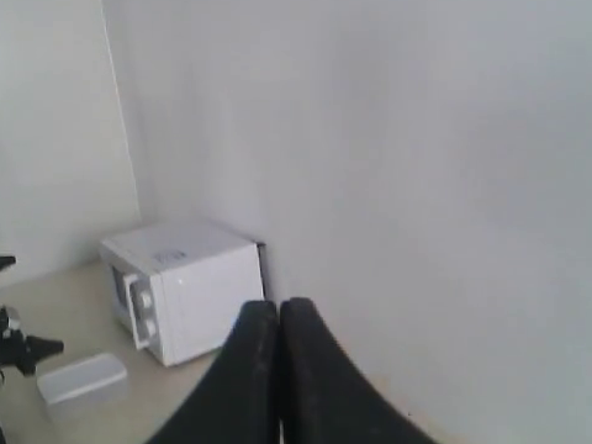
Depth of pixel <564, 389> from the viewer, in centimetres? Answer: Its depth is about 93.4 cm.
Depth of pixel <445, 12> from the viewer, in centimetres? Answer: Its depth is about 90.9 cm.
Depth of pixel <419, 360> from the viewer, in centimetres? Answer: Its depth is about 120.9 cm.
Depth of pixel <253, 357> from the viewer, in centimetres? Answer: Its depth is about 9.4 cm.
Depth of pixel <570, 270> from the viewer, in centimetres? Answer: Its depth is about 86.0 cm.
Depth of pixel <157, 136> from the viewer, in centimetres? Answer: Its depth is about 211.0 cm.
